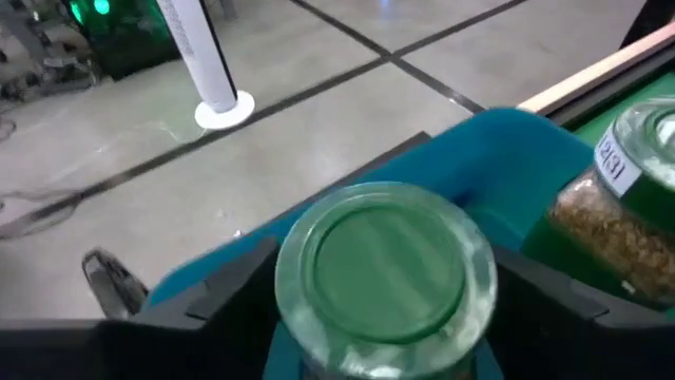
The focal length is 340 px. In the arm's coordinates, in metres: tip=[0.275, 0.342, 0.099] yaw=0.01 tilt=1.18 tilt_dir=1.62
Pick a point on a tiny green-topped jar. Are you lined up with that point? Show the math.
Tiny green-topped jar: pixel (385, 272)
Spot straight below the gripper: (371, 253)
Error right in the picture ≈ 0.002 m
Error up in the picture ≈ -0.025 m
Picture right, in the arm's axes = (cos(yaw), sin(yaw)) = (cos(0.01), sin(0.01)) = (1.000, 0.010)
Picture up, in the arm's axes = (-sin(yaw), cos(yaw)) = (-0.010, 1.000)
Move = error right × picture right + error up × picture up = 0.002 × (1.000, 0.010) + (-0.025) × (-0.010, 1.000) = (0.002, -0.025) m
Target = tip + move = (0.275, 0.342) + (0.002, -0.025) = (0.277, 0.317) m
Distance to move = √(0.002² + (-0.025)²) = 0.025 m
Lined up (within 0.02 m)? 0.025 ≥ 0.02, so no
